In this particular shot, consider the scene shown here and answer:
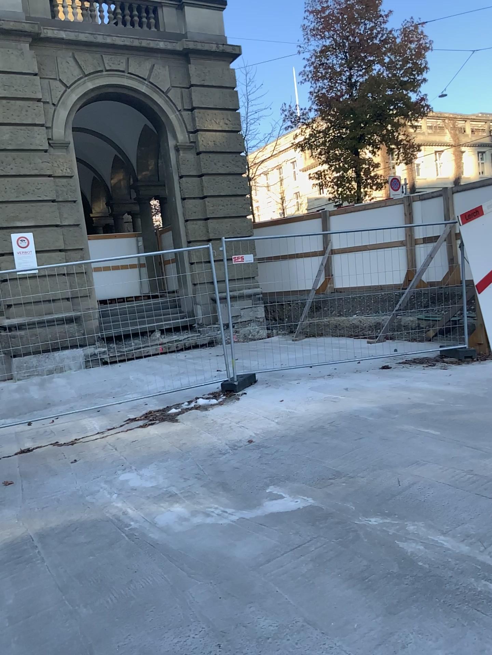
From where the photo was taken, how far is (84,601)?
273cm

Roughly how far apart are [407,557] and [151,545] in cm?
147

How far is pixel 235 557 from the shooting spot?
116 inches

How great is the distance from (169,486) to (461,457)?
2122mm

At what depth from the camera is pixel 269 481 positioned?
12.9 feet

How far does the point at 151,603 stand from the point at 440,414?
3067 mm

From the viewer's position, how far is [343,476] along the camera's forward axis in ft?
12.5

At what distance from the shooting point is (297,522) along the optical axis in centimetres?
325

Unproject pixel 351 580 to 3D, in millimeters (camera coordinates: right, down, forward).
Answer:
(504, 1239, 2584)

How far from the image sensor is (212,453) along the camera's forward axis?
4.68 metres

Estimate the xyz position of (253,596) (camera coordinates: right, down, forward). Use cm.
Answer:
(4, 130, 256)

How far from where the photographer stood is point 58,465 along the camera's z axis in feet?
15.8

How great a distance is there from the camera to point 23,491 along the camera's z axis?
4.34 meters

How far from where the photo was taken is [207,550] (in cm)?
307

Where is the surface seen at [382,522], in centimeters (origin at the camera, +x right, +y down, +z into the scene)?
(78, 115, 309)
